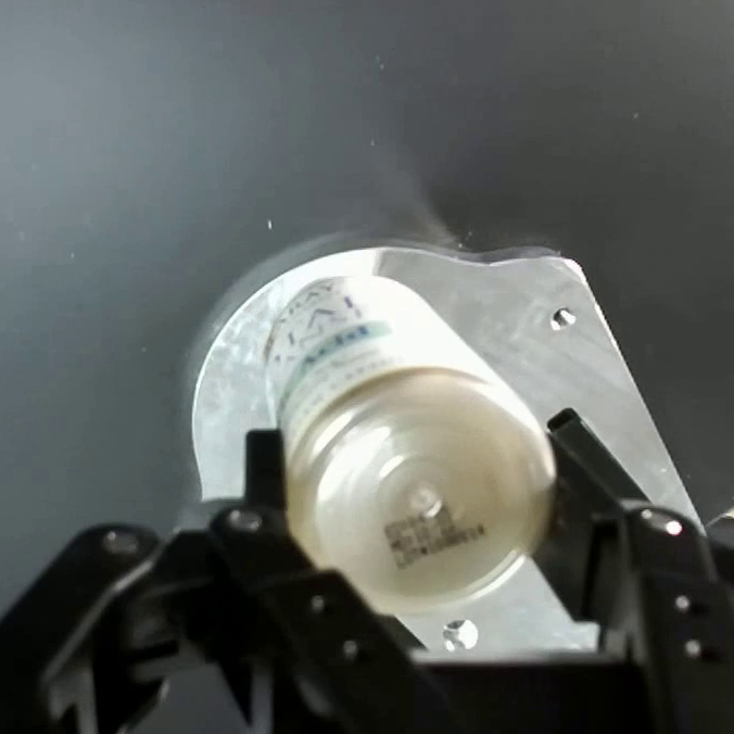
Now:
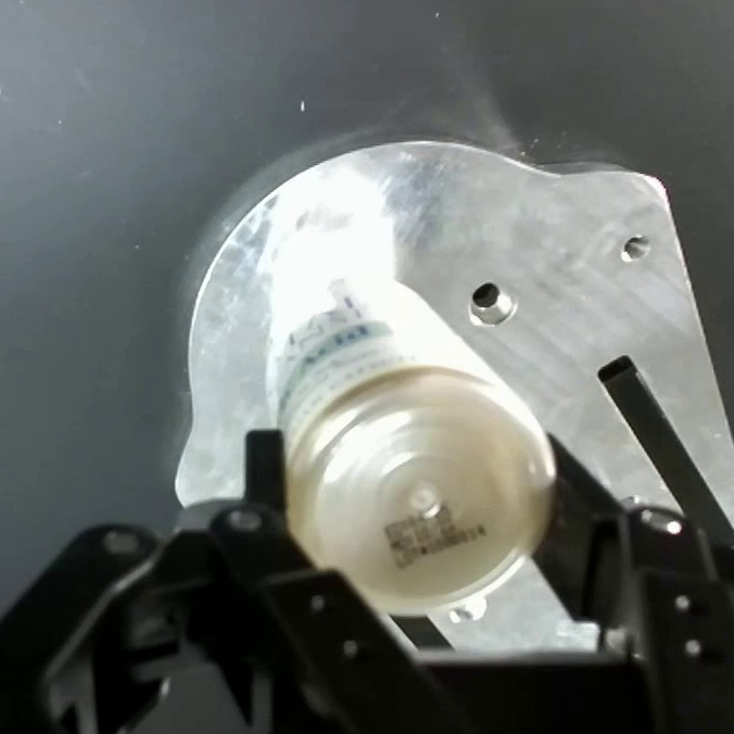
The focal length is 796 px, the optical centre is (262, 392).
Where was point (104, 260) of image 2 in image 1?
[118, 361]
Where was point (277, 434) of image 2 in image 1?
on the gripper
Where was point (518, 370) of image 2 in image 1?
hidden
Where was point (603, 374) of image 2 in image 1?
[551, 425]
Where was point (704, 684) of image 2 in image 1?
on the gripper
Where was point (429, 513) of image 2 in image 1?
moved
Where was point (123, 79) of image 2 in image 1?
[120, 216]
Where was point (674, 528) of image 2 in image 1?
on the gripper
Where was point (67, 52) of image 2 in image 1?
[74, 199]
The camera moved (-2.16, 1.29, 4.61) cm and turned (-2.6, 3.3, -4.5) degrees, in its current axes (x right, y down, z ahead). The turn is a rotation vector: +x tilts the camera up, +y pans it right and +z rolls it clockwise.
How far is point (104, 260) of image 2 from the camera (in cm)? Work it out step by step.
Match in image 1: (118, 361)
Lens distortion: small
With the camera's turn undone = (118, 361) rotated by (2.6, -3.3, 4.5) degrees = (74, 311)
Parallax in y = 311 - 260 = 51 px
Pixels from centre = 311 - 392 = -81 px
Depth = (focal length * move down - pixels from centre * move ahead) / parallax = (796 * 1.29 - (-81) * 4.61) / 51 = (1026.84 - (-373.41)) / 51 = 1400.25 / 51 = 27.5 cm
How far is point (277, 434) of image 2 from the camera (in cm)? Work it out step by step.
Match in image 1: it moves with the camera, so can't triangulate
Depth by eye ≈ 15.9 cm
